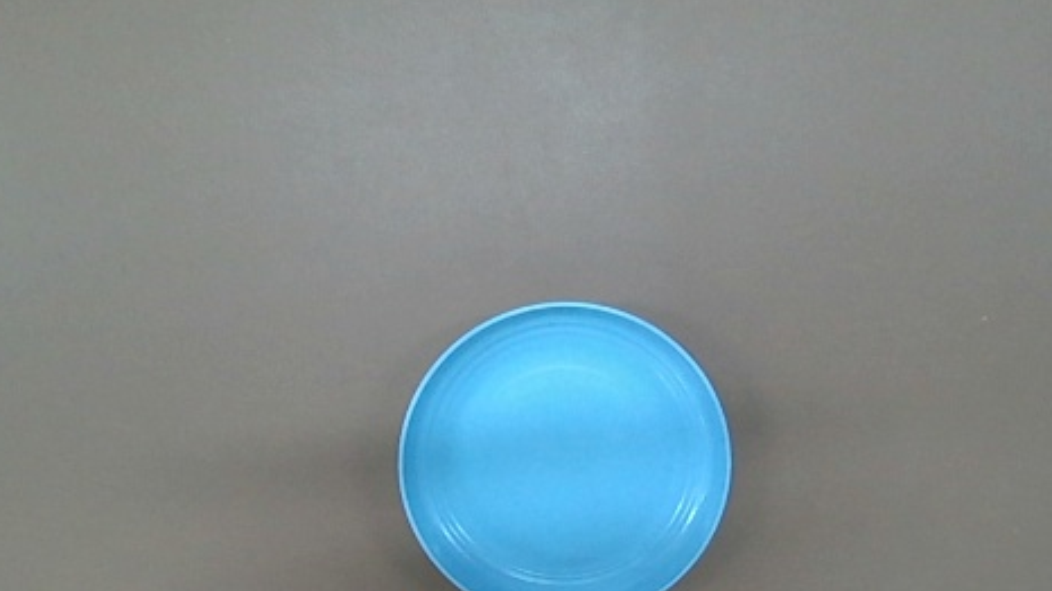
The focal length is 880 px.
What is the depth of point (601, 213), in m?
0.51
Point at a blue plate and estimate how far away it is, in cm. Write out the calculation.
Position in the image: (563, 438)
Edges: (400, 462), (730, 462)
Size in pixels = 730 − 400 = 330 px
Real size ≈ 19.6 cm
Distance = focal length × real size / size in pixels = 880 × 19.6 / 330 = 52.3 cm
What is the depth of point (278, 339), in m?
0.53
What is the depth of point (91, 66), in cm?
49.6
